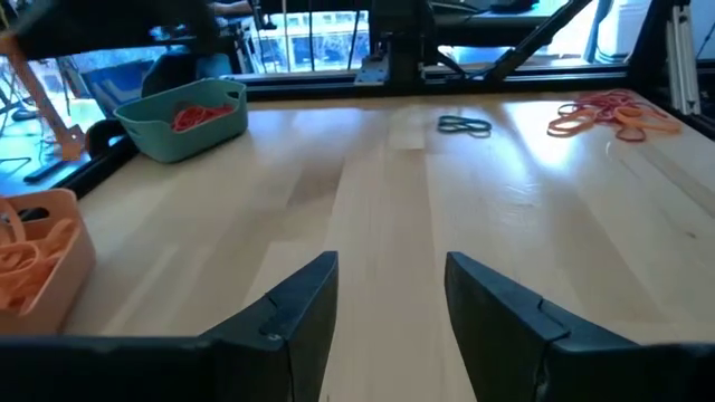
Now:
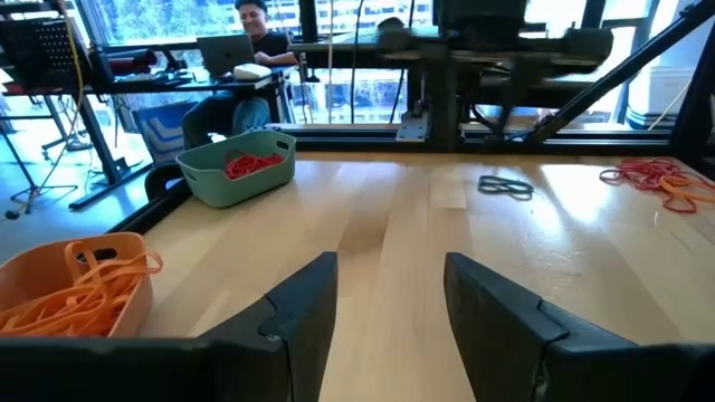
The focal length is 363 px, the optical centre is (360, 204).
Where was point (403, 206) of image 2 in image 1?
[360, 150]
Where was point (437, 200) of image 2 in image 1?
[395, 142]
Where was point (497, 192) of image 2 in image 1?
[456, 131]
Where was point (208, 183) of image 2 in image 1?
[152, 137]
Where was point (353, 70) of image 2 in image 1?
[310, 14]
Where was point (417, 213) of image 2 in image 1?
[374, 156]
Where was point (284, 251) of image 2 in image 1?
[235, 202]
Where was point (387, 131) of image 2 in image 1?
[345, 76]
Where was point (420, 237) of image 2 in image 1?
[376, 179]
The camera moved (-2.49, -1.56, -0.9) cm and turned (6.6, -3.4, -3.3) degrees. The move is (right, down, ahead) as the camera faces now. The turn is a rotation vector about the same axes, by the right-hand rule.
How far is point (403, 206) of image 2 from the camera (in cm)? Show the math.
In image 1: (360, 150)
Lens distortion: small
Without the rotation = (360, 150) rotated by (-6.6, 3.4, 3.3) degrees = (383, 193)
Shift in x = 383 - 403 = -20 px
Pixels from centre = 383 - 360 = 23 px
Depth = (focal length * move right - pixels from centre * move ahead) / shift = (363 * (-2.49) - 23 * (-0.9)) / (-20) = (-903.87 - (-20.7)) / (-20) = -883.17 / (-20) = 44.2 cm
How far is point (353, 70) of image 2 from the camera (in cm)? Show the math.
In image 1: (310, 14)
Lens distortion: small
Without the rotation = (310, 14) rotated by (-6.6, 3.4, 3.3) degrees = (343, 64)
Shift in x = 343 - 353 = -10 px
Pixels from centre = 343 - 360 = -17 px
Depth = (focal length * move right - pixels from centre * move ahead) / shift = (363 * (-2.49) - (-17) * (-0.9)) / (-10) = (-903.87 - 15.3) / (-10) = -919.17 / (-10) = 91.9 cm
